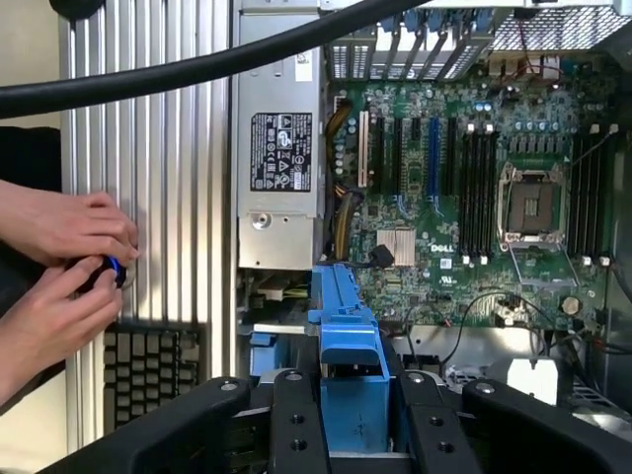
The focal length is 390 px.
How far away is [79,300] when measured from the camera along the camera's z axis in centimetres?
41.8

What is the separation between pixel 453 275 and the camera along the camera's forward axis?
465 millimetres

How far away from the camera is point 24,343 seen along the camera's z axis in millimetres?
395

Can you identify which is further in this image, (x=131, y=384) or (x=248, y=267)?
(x=131, y=384)

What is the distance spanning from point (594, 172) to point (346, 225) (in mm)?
304

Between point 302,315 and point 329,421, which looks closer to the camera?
point 329,421

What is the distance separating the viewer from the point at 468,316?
0.467 m

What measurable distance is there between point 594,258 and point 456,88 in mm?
251

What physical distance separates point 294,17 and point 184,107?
238 millimetres

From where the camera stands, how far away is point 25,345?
1.297 feet

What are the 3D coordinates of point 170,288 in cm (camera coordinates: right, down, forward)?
(-19.2, 6.3, 51.3)

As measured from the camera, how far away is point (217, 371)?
505 mm

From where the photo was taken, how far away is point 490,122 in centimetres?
44.8

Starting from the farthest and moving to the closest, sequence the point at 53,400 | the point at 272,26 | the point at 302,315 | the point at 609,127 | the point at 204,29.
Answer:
the point at 53,400 > the point at 204,29 > the point at 609,127 > the point at 302,315 > the point at 272,26

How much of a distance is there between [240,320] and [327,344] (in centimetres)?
24.5

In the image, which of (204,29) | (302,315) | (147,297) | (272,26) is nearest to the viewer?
(272,26)

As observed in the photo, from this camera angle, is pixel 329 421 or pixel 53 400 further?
pixel 53 400

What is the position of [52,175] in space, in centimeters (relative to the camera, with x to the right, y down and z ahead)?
(-39.6, -10.0, 57.9)

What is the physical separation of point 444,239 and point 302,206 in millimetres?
219

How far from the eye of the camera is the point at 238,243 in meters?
0.327

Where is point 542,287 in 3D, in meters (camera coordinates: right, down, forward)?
(0.269, 0.055, 0.458)

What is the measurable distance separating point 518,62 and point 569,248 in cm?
21.9

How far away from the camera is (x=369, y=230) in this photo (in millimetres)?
468
